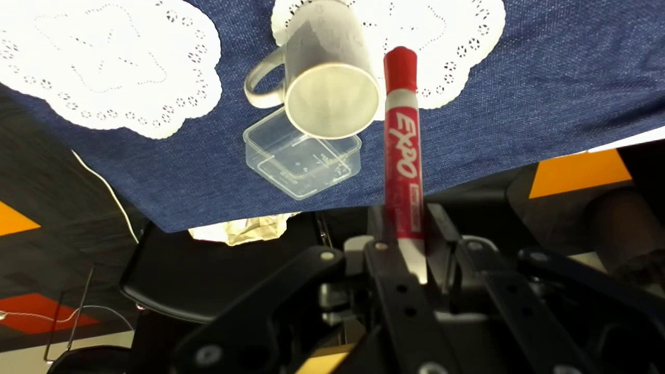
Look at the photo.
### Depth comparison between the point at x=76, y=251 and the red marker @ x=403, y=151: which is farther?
point at x=76, y=251

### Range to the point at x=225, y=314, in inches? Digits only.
3.7

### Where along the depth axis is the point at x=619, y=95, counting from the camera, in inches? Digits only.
20.2

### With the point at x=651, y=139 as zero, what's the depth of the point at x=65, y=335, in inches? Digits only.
87.3

